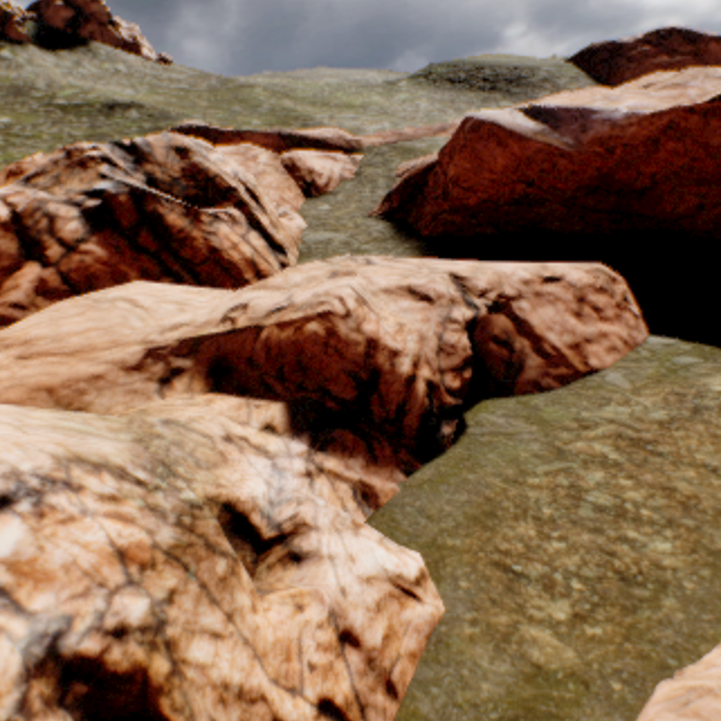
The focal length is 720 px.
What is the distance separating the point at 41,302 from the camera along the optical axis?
22.7 metres

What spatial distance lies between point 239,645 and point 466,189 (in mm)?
26115

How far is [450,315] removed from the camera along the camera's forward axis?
19.7 m

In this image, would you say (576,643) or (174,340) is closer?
(576,643)

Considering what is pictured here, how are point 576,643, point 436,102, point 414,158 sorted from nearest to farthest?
point 576,643
point 414,158
point 436,102

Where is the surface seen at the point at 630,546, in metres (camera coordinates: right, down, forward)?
(5.54, 3.80, 14.74)

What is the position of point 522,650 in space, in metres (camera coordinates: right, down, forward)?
(2.81, 4.99, 12.50)

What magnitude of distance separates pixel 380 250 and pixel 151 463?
2309 cm

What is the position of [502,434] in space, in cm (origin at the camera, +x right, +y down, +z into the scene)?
(363, 186, 1836)

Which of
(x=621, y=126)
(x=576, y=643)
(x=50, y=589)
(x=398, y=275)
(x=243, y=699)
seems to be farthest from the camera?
(x=621, y=126)

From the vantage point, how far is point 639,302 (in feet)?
84.7

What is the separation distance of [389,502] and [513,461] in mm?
3498

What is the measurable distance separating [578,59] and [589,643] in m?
72.8

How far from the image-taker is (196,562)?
9673mm

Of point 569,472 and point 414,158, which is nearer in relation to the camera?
point 569,472

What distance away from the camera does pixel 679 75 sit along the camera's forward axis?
37087 millimetres

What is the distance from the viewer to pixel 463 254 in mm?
31315

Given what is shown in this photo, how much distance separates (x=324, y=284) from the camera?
1958cm

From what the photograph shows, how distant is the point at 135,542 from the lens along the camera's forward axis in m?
9.16

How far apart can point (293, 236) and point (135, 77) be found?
155 ft

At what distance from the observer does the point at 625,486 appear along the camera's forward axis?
16.5m

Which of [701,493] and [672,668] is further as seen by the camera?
[701,493]

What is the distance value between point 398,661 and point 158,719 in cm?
507
